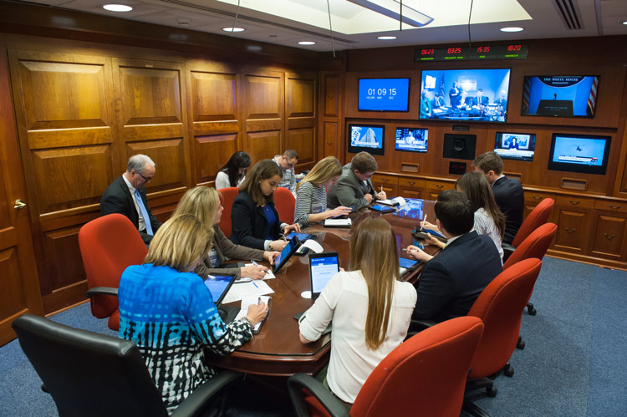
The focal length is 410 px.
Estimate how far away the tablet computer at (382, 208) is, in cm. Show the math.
Opposite edges: (368, 207), (395, 211)
Actual span ≈ 26.4 cm
Span in the image = √((395 - 368)² + (211 - 207)²) = 27 px
Distance from the camera = focal length × actual span / span in the image = 410 × 26.4 / 27 = 400.9 cm
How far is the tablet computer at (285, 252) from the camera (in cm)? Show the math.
Opposite edges: (298, 238), (272, 272)
Actual span ≈ 25.0 cm
Span in the image = √((298 - 272)² + (272 - 238)²) = 43 px
Distance from the camera = focal length × actual span / span in the image = 410 × 25.0 / 43 = 238.4 cm
